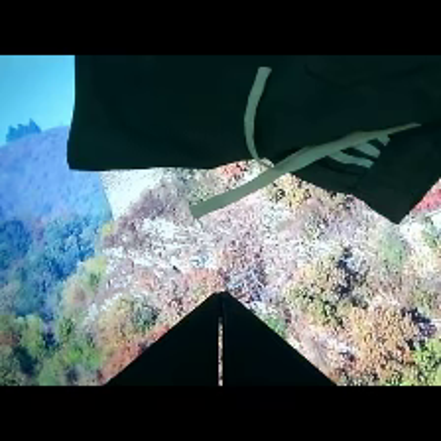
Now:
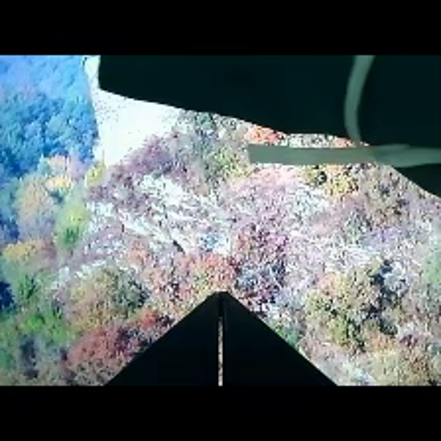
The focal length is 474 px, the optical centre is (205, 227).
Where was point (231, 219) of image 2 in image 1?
[214, 240]
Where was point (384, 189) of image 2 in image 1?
[332, 192]
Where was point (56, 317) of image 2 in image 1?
[90, 346]
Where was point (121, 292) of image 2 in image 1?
[137, 314]
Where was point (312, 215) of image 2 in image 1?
[278, 224]
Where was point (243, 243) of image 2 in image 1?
[227, 256]
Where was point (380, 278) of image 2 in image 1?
[344, 263]
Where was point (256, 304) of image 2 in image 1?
[246, 303]
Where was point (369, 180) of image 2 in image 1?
[318, 188]
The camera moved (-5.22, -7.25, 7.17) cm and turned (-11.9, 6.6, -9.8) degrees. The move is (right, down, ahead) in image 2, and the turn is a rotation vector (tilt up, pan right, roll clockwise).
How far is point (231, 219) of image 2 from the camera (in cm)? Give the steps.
Match in image 1: (214, 240)
Lens distortion: small
Without the rotation = (214, 240) rotated by (11.9, -6.6, 9.8) degrees = (165, 137)
Disparity in y = 137 - 219 = -82 px
Pixels from centre = 137 - 227 = -90 px
Depth = (focal length * move down - pixels from centre * move ahead) / disparity = (474 * (-7.25) - (-90) * 7.17) / (-82) = (-3436.5 - (-645.3)) / (-82) = -2791.2 / (-82) = 34.0 cm
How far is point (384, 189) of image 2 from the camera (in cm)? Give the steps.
Match in image 1: (332, 192)
Lens distortion: small
Without the rotation = (332, 192) rotated by (11.9, -6.6, 9.8) degrees = (291, 111)
Disparity in x = 291 - 384 = -93 px
Pixels from centre = 291 - 205 = 86 px
Depth = (focal length * move right - pixels from centre * move ahead) / disparity = (474 * (-5.22) - 86 * 7.17) / (-93) = (-2474.28 - 616.62) / (-93) = -3090.9 / (-93) = 33.2 cm
